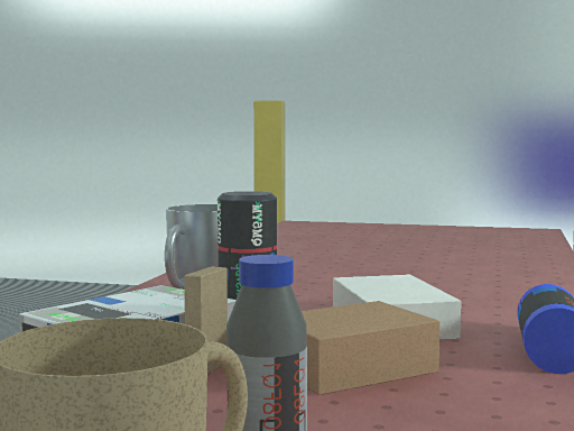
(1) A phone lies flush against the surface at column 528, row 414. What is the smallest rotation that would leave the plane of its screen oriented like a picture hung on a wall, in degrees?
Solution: 90
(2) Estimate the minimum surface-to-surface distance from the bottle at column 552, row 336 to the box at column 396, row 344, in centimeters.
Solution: 6.7
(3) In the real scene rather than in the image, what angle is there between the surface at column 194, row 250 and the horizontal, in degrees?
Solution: 88
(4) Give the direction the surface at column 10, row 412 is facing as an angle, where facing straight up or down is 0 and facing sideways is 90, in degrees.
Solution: 88
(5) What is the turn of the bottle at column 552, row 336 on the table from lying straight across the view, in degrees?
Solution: 77
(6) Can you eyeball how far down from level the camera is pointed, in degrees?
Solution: 7
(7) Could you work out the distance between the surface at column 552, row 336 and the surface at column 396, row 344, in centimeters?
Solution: 12.5
